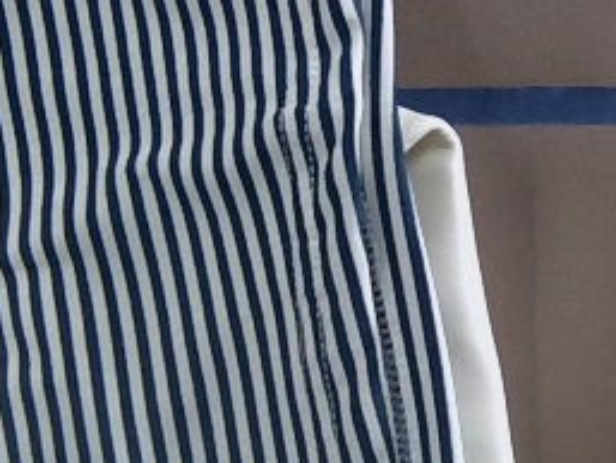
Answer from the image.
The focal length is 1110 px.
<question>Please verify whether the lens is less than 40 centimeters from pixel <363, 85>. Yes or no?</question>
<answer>yes</answer>
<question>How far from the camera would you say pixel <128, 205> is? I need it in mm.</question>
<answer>287 millimeters</answer>
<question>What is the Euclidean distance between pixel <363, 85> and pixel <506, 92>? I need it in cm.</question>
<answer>4.0 centimeters</answer>
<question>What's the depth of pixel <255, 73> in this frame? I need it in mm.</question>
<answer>275 millimeters</answer>
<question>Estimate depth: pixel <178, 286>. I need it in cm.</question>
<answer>28.6 centimeters</answer>
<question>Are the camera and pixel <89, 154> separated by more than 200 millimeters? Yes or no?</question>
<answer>yes</answer>
